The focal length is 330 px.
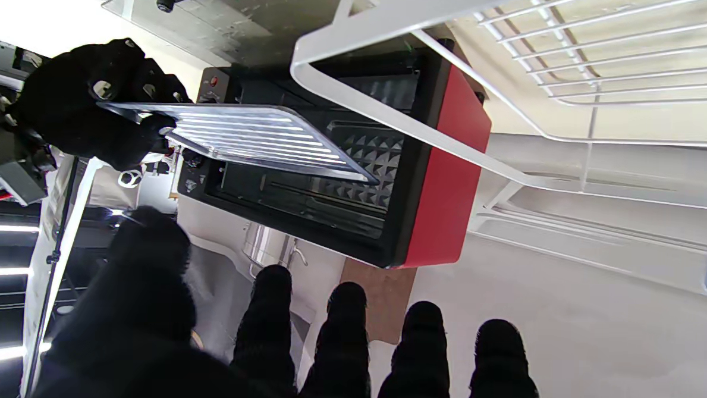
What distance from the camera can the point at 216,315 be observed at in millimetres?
924

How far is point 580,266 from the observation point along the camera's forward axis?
0.45 metres

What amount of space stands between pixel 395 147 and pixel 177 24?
0.29m

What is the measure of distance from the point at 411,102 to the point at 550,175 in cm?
33.1

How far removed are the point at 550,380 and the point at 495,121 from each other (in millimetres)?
362

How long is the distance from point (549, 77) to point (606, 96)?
6.1cm

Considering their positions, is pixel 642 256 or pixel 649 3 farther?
pixel 642 256

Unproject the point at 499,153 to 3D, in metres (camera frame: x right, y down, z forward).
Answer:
(0.227, -0.072, 0.512)

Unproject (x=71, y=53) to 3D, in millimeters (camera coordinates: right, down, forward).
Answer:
(-235, -122, 262)

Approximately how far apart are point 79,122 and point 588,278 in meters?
0.60

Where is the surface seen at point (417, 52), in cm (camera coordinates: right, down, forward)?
(4.9, -11.2, 25.0)

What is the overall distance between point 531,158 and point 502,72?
0.795 ft

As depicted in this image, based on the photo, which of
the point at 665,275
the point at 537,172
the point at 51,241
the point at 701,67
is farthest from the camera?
the point at 51,241

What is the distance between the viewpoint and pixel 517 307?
48.2cm

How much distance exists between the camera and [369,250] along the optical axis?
250 millimetres

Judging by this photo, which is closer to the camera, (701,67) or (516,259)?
(701,67)

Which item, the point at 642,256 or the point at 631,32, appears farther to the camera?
the point at 642,256

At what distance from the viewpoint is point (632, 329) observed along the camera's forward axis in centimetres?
40.8

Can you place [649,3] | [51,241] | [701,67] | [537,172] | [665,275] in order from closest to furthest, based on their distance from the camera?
[649,3] → [701,67] → [665,275] → [537,172] → [51,241]

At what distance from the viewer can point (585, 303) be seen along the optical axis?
43.8cm

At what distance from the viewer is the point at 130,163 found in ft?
0.99

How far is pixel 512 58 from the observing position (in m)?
0.24

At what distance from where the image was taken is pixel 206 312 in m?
0.96
